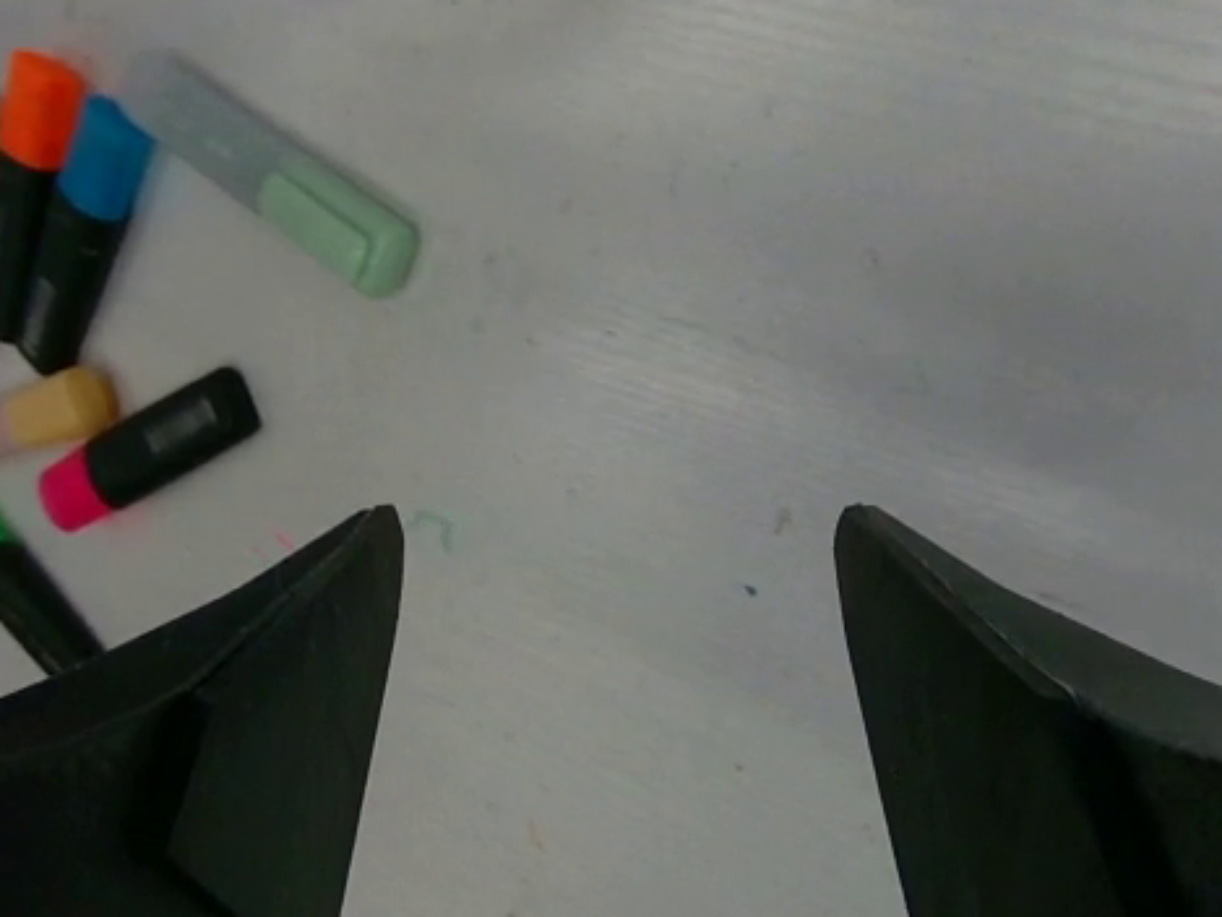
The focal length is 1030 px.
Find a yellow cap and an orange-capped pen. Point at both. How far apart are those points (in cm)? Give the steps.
Yellow cap: pixel (66, 405), depth ≈ 34.5 cm
Orange-capped pen: pixel (42, 84), depth ≈ 32.9 cm
Offset across the image ≈ 10.5 cm
Depth offset = 34.5 − 32.9 = 1.6 cm
Distance = √(offset across the image² + depth offset²) = √(10.5² + 1.6²) = 10.6 cm
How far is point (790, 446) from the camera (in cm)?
23.8
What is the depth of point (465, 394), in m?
0.282
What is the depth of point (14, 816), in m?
0.056
